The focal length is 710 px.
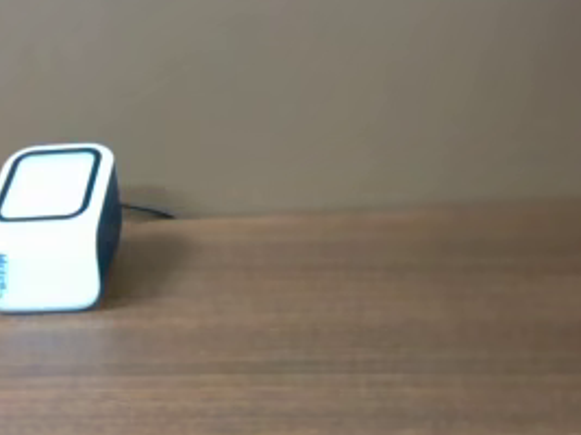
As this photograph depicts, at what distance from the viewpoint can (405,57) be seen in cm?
58.8

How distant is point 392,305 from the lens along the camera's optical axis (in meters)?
0.49

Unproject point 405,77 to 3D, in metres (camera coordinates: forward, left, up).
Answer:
(0.595, -0.096, 0.117)

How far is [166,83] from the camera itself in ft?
1.96

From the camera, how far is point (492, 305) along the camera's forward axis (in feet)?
1.59

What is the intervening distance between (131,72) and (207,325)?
0.784 ft

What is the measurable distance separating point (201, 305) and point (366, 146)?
215 millimetres

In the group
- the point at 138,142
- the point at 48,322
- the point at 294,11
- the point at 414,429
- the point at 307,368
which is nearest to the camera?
the point at 414,429

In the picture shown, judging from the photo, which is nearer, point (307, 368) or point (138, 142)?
point (307, 368)

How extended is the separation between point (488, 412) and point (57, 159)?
1.200 feet

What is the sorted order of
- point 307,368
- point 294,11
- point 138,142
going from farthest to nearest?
point 138,142
point 294,11
point 307,368

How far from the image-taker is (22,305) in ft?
1.64

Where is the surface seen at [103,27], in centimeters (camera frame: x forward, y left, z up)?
(57.7, 15.4, 15.6)

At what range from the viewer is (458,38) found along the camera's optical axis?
581mm

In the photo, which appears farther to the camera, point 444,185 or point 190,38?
point 444,185

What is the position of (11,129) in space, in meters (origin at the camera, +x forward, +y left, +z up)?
(0.614, 0.246, 0.078)

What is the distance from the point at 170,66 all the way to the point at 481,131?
0.889ft

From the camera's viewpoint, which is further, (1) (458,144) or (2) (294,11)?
(1) (458,144)

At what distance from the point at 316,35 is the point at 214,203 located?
17.5cm

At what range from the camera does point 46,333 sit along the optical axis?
0.48 meters

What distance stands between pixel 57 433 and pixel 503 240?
367mm

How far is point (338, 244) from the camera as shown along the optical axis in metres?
0.58

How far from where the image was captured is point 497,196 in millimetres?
641
